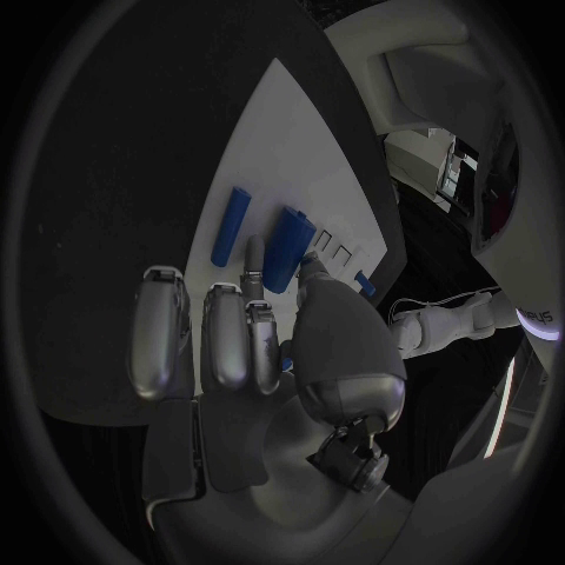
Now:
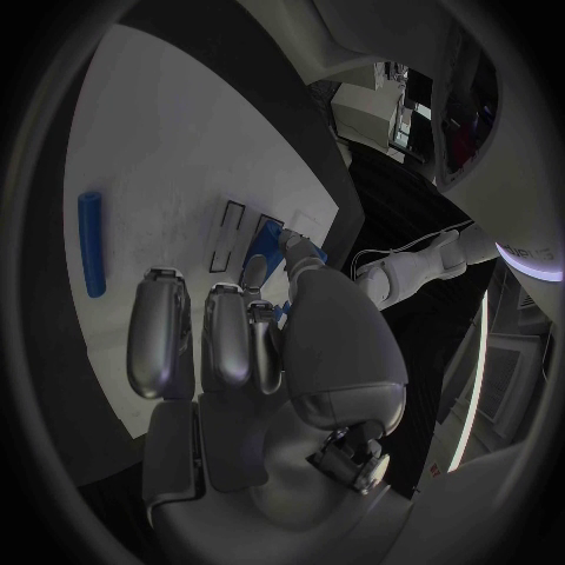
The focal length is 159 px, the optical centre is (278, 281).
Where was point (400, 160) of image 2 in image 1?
[446, 210]
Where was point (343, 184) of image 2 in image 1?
[394, 229]
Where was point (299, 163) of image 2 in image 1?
[367, 209]
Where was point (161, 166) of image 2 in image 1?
[287, 189]
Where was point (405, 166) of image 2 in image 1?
[450, 216]
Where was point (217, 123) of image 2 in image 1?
[325, 170]
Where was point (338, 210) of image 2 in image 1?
[386, 250]
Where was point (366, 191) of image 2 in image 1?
[410, 235]
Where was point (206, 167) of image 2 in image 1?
[312, 200]
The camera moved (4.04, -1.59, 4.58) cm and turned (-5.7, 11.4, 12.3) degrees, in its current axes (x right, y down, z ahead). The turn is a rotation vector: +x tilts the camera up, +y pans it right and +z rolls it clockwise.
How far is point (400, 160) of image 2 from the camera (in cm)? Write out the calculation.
In image 1: (446, 210)
Lens distortion: too large to triangulate
Depth: about 96.5 cm
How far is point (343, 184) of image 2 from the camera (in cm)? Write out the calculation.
In image 1: (394, 229)
Lens distortion: too large to triangulate
Depth: about 27.6 cm
